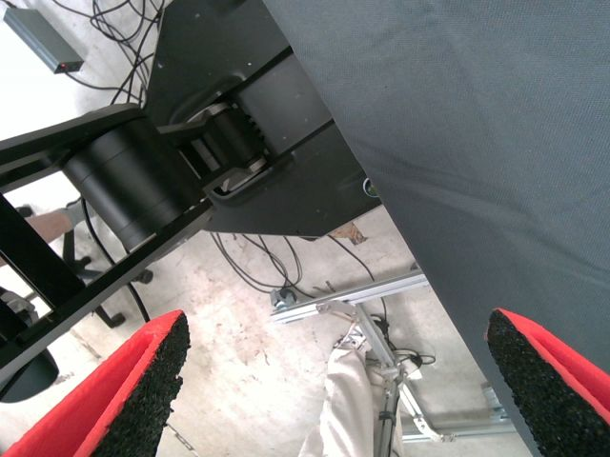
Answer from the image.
Need depth of pixel (x=248, y=422) from the camera. Tell me briefly.
The range from the camera to pixel (x=248, y=422) is 6.8 ft.

Give me the range from the camera to the floor at (x=256, y=382). Tell me briefly.
The estimated depth of the floor at (x=256, y=382) from the camera is 6.1 ft.

